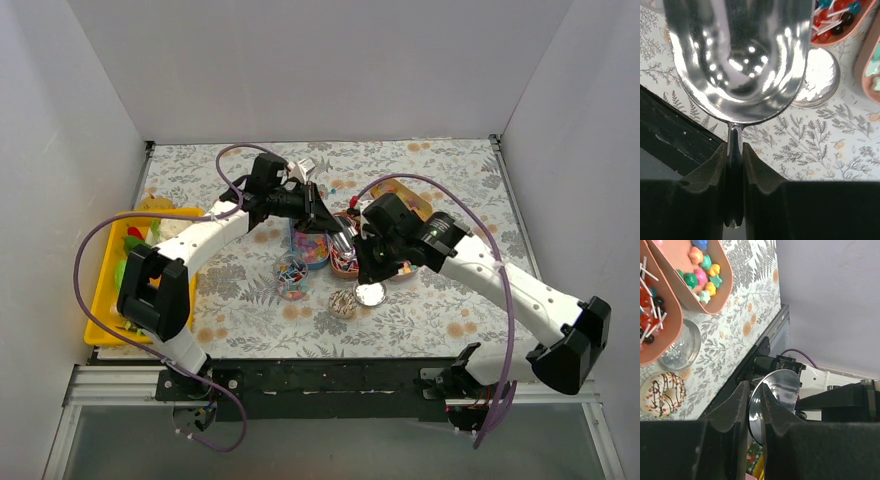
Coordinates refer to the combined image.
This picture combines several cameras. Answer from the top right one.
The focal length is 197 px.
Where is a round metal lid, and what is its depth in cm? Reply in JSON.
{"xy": [819, 79], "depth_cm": 27.6}
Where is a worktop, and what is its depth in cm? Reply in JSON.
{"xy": [837, 145], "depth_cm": 30.6}
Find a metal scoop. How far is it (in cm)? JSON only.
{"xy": [737, 55], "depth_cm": 9.7}
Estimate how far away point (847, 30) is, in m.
0.222
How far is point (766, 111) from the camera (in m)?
0.107
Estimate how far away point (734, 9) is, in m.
0.088
